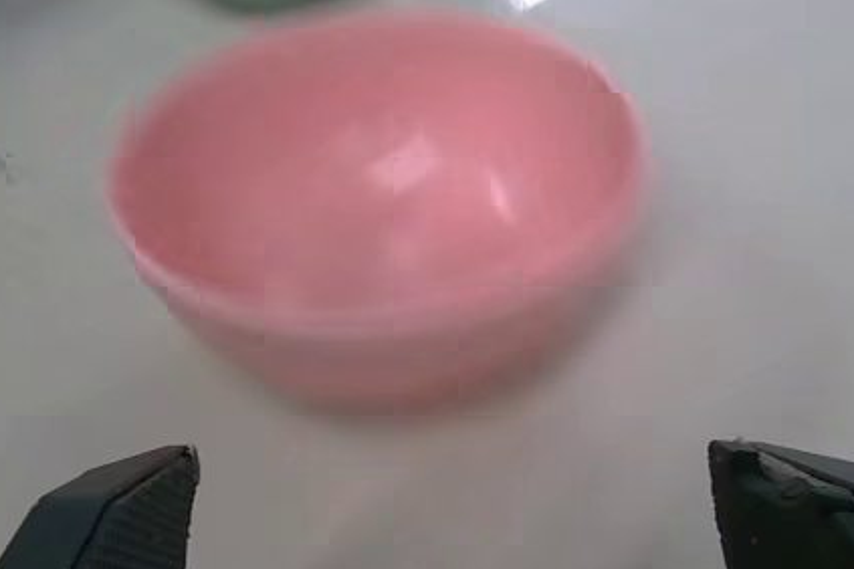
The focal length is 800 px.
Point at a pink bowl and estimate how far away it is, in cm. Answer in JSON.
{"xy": [378, 202], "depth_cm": 24.0}
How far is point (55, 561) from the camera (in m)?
0.068
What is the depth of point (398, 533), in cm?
18.1
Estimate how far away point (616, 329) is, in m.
0.213
